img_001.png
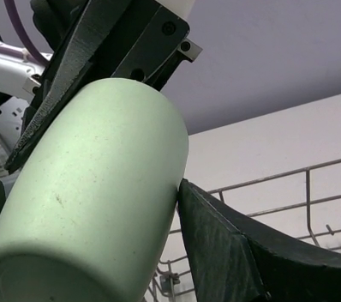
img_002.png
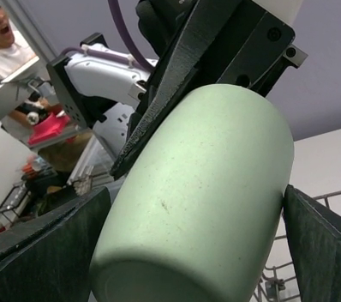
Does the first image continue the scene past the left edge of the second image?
No.
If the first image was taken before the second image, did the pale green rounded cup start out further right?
No.
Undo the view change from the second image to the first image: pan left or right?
Left.
